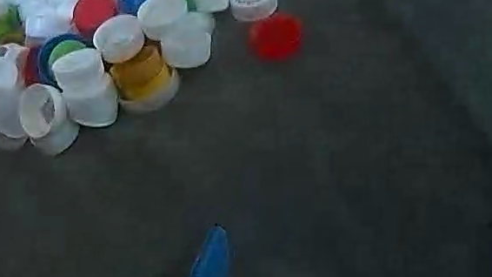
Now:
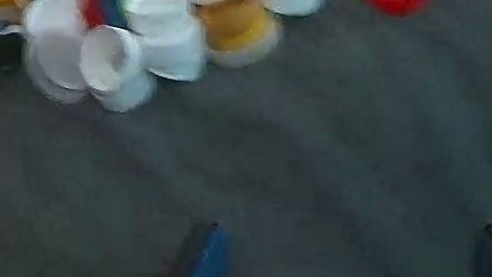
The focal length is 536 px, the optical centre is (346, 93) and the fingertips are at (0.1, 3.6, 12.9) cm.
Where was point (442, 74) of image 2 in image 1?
[312, 110]
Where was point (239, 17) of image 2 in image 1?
[144, 72]
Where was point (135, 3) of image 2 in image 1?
[59, 64]
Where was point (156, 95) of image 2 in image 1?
[77, 141]
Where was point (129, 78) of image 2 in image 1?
[57, 127]
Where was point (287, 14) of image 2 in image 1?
[182, 67]
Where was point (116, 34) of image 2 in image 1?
[45, 90]
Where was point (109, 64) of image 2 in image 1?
[42, 115]
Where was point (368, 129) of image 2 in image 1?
[246, 160]
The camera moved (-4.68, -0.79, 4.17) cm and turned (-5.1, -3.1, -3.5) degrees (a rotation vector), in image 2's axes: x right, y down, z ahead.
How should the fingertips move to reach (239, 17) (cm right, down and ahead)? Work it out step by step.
Same point in image 1: (144, 72)
Lens distortion: too large to triangulate
Depth ≈ 24.7 cm
Right of the camera ≈ -5.1 cm
Down from the camera ≈ -3.6 cm
Offset = (right, down, depth) − fingertips = (-5.1, -3.6, 24.7) − (0.1, 3.6, 12.9) = (-5.2, -7.2, 11.8) cm
If I closed now, would that point be between the fingertips? no
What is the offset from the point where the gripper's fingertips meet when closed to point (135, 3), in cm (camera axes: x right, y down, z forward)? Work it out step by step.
Same point in image 1: (59, 64)
Lens distortion: too large to triangulate
Depth ≈ 23.8 cm
Right of the camera ≈ -10.1 cm
Down from the camera ≈ -4.3 cm
Offset = (right, down, depth) − fingertips = (-10.1, -4.3, 23.8) − (0.1, 3.6, 12.9) = (-10.2, -7.9, 10.9) cm
If I closed now, would that point be between the fingertips? no
